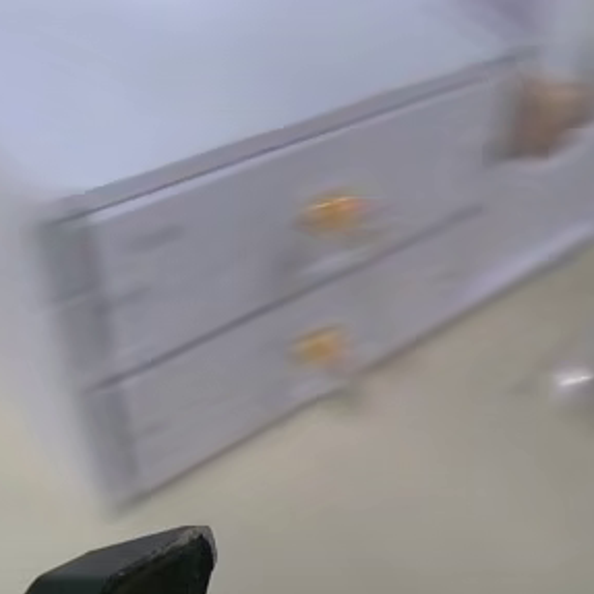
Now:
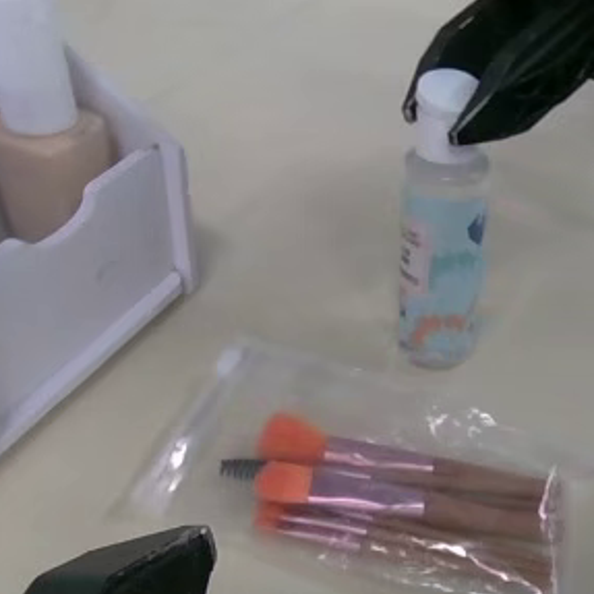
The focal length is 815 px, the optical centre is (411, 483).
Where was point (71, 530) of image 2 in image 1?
[490, 392]
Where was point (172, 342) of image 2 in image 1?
[578, 274]
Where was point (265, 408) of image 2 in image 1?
out of view
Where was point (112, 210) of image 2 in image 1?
[588, 153]
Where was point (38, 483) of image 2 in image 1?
[470, 350]
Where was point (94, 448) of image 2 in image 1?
[513, 337]
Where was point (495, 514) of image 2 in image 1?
out of view
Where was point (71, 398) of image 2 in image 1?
[500, 295]
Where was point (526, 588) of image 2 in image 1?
out of view
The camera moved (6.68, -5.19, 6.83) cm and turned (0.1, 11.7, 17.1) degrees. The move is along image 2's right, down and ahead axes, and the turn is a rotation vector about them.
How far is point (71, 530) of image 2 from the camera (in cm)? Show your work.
Same point in image 1: (490, 392)
Lens distortion: small
Corrected for the turn = (490, 392) rotated by (-0.1, -11.7, -17.1) degrees = (295, 399)
Parallax in x = 295 - 71 = 224 px
Pixels from centre = 295 - 411 = -116 px
Depth = (focal length · move right - pixels from centre · move ahead) / parallax = (815 · 6.68 - (-116) · 6.83) / 224 = (5444.2 - (-792.28)) / 224 = 6236.48 / 224 = 27.8 cm
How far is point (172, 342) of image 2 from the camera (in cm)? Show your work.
Same point in image 1: (578, 274)
Lens distortion: small
Corrected for the turn = (578, 274) rotated by (-0.1, -11.7, -17.1) degrees = (344, 263)
Parallax in x = 344 - 172 = 172 px
Pixels from centre = 344 - 411 = -67 px
Depth = (focal length · move right - pixels from centre · move ahead) / parallax = (815 · 6.68 - (-67) · 6.83) / 172 = (5444.2 - (-457.61)) / 172 = 5901.81 / 172 = 34.3 cm
